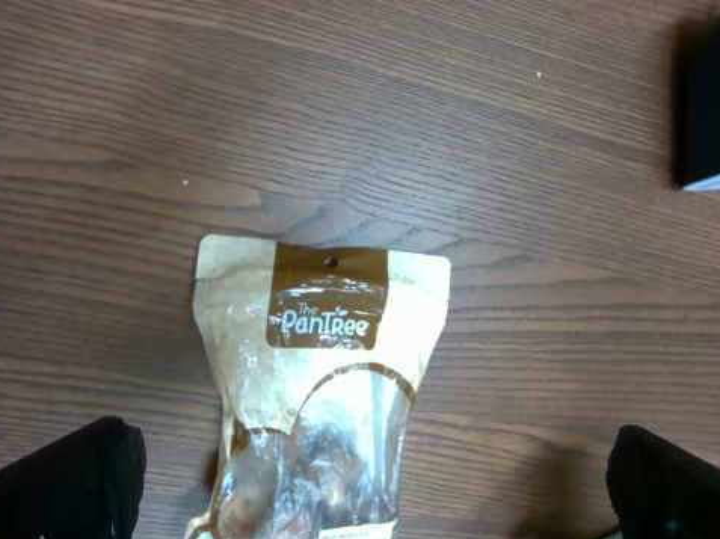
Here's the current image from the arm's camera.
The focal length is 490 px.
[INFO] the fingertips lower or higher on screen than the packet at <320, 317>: Lower.
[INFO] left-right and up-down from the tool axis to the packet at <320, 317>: 0.029 metres to the left; 0.079 metres down.
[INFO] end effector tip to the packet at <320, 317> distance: 0.195 metres.
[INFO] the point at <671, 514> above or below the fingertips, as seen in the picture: Below.
